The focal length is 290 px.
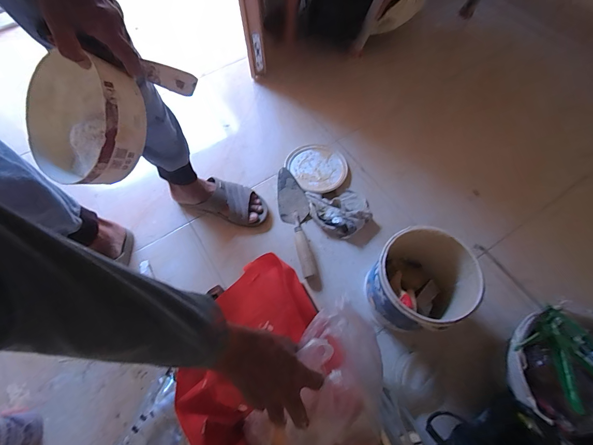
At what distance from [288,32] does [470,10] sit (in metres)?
0.673

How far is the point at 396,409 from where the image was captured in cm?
57.3

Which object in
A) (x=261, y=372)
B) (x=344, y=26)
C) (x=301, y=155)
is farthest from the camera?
(x=344, y=26)

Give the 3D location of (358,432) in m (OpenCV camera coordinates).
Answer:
(0.088, 0.299, 0.418)

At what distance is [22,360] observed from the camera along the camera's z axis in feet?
2.132

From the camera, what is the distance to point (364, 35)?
0.969 m

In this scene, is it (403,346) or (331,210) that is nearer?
(403,346)

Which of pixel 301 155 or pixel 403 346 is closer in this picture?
pixel 403 346

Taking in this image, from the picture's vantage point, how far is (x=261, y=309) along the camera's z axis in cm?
54.4

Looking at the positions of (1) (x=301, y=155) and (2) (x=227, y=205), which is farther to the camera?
(1) (x=301, y=155)

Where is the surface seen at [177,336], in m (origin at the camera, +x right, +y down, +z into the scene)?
(-0.109, 0.105, 0.270)

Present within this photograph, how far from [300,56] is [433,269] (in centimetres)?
89.4

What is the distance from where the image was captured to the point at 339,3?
965 millimetres

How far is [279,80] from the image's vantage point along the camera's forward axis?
3.772 ft

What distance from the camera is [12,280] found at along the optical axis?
0.584 feet

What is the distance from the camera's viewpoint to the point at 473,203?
2.622 ft

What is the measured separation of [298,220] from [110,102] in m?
0.495

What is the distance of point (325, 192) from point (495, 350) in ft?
1.749

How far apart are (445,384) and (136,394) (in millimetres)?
651

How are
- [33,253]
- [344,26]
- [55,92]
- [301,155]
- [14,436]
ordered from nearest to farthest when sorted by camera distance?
1. [33,253]
2. [55,92]
3. [14,436]
4. [301,155]
5. [344,26]

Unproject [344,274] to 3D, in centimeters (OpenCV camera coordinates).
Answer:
(11.9, 12.8, 72.3)

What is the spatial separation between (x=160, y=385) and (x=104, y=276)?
51.5 cm

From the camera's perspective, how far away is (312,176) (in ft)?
2.759
